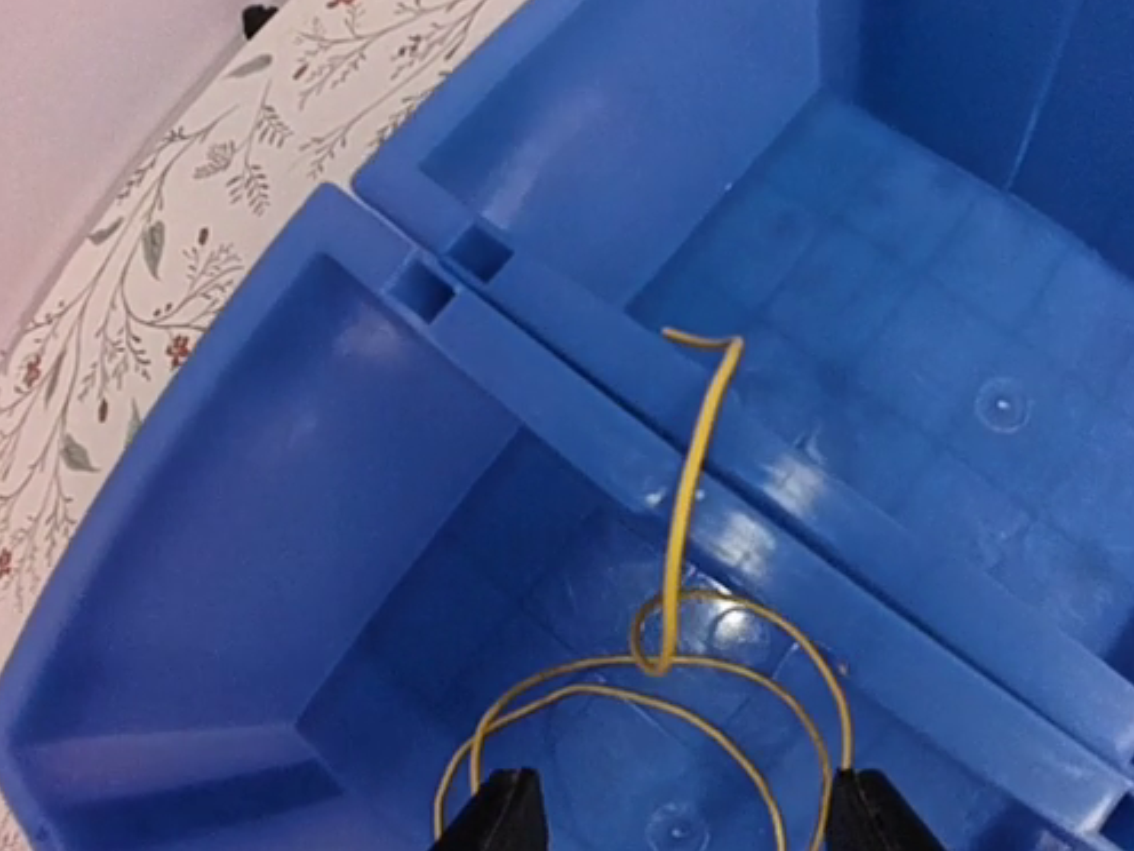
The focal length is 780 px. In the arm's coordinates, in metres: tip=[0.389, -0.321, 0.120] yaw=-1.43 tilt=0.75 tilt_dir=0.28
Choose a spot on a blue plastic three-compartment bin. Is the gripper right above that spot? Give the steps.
Blue plastic three-compartment bin: at (1048, 213)
Spot straight below the gripper: (739, 724)
Error right in the image ≈ 0.104 m
Error up in the image ≈ 0.148 m
Image right, in the arm's axes = (cos(yaw), sin(yaw)) = (cos(-1.43), sin(-1.43)) = (0.140, -0.990)
Image up, in the arm's axes = (-sin(yaw), cos(yaw)) = (0.990, 0.140)
Move = error right × image right + error up × image up = 0.104 × (0.140, -0.990) + 0.148 × (0.990, 0.140) = (0.161, -0.082) m
Target = tip + move = (0.389, -0.321) + (0.161, -0.082) = (0.550, -0.403) m
Length of the move = √(0.161² + (-0.082)²) = 0.181 m
Lined up (within 0.02 m)? 0.181 ≥ 0.02, so no
